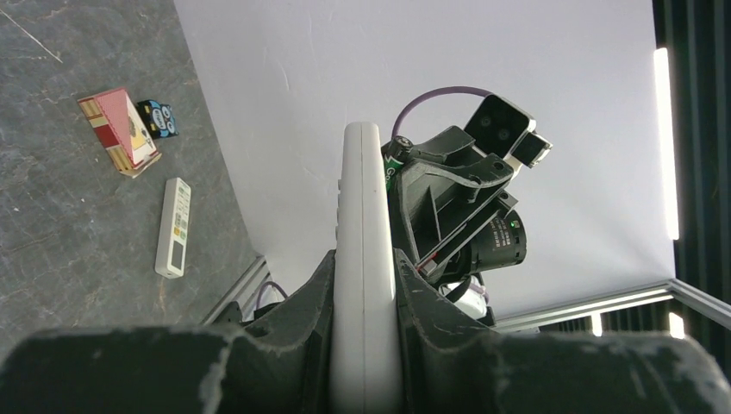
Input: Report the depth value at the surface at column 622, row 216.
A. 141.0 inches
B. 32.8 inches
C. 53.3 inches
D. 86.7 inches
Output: B
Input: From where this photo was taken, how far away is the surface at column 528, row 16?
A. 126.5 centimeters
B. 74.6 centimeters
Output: B
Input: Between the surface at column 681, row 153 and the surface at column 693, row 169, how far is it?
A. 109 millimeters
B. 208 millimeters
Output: A
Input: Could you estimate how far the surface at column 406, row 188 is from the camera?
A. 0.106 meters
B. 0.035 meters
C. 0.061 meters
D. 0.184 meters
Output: D
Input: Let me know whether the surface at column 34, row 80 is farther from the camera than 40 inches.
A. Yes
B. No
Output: B
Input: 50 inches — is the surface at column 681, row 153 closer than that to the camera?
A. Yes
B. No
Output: B
